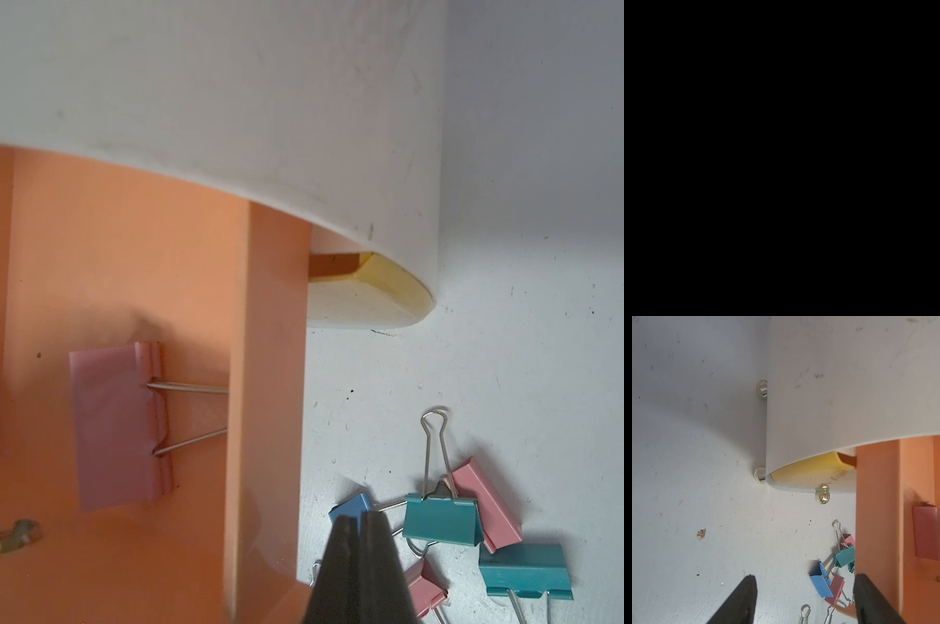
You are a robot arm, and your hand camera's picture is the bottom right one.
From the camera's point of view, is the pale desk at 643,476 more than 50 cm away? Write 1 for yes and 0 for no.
0
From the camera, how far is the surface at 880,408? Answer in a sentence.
The camera is 9.6 cm from the surface at 880,408.
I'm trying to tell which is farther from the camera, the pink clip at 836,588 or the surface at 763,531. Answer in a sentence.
The farther one is the pink clip at 836,588.
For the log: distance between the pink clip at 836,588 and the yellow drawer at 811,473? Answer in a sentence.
It's about 29.5 cm.
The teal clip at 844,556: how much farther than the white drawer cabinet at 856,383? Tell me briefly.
Estimated 22.8 cm.
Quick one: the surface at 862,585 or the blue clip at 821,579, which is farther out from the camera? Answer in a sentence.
The blue clip at 821,579 is further away.
